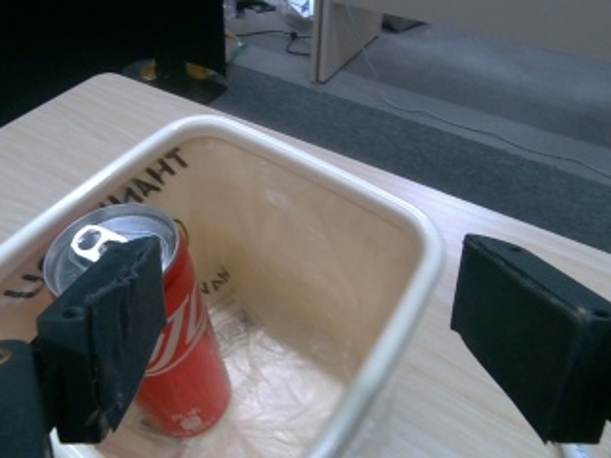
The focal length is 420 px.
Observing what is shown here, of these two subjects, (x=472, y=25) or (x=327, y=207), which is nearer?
(x=327, y=207)

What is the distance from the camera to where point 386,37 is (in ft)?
6.762

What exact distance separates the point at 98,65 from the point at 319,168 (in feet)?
4.841

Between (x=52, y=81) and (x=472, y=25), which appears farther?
(x=472, y=25)

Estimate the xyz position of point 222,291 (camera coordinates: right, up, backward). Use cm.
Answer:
(-6.3, -4.7, -30.9)

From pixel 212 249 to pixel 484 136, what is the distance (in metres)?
1.495

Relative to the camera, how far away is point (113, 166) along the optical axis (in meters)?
0.199

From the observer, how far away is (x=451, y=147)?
1504 mm

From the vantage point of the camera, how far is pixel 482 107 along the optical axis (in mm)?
1682

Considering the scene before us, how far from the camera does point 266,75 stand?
178.5 centimetres

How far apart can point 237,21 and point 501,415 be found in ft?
7.423

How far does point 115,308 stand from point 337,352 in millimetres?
234

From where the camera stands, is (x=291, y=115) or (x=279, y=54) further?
(x=279, y=54)

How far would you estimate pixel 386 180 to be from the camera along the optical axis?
425 mm

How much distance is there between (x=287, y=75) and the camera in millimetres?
1790

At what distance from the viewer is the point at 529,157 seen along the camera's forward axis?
1491 mm

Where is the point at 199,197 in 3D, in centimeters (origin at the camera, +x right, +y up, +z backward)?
(-6.7, 2.0, -25.6)

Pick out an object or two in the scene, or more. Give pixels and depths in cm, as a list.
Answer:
- can (176, 352): 18.1 cm
